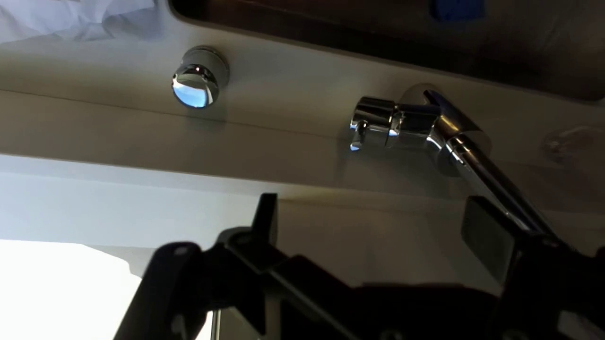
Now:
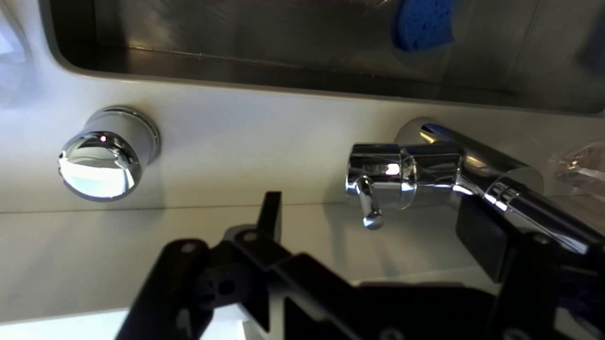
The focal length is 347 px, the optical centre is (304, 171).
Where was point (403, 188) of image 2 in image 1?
[390, 133]
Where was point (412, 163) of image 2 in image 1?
[401, 117]
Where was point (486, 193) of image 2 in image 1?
[446, 144]
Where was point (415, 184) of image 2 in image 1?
[399, 131]
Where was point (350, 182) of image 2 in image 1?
[353, 123]
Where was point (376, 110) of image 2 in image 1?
[389, 72]
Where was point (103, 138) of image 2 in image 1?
[197, 68]
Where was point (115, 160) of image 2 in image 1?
[205, 84]
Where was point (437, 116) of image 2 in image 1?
[439, 84]
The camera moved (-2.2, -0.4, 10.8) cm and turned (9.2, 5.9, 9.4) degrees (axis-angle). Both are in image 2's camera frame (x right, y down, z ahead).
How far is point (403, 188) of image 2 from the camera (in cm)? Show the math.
In image 1: (390, 133)
Lens distortion: small
Corrected for the turn = (390, 133) rotated by (-9.2, -5.9, -9.4) degrees = (350, 179)
Parallax in x = 350 - 403 = -53 px
Pixels from centre = 350 - 304 = 46 px
Depth = (focal length · move right - pixels from centre · move ahead) / parallax = (347 · (-2.2) - 46 · 10.8) / (-53) = (-763.4 - 496.8) / (-53) = -1260.2 / (-53) = 23.8 cm
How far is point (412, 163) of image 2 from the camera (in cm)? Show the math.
In image 1: (401, 117)
Lens distortion: small
Corrected for the turn = (401, 117) rotated by (-9.2, -5.9, -9.4) degrees = (357, 162)
Parallax in x = 357 - 412 = -55 px
Pixels from centre = 357 - 304 = 53 px
Depth = (focal length · move right - pixels from centre · move ahead) / parallax = (347 · (-2.2) - 53 · 10.8) / (-55) = (-763.4 - 572.4) / (-55) = -1335.8 / (-55) = 24.3 cm
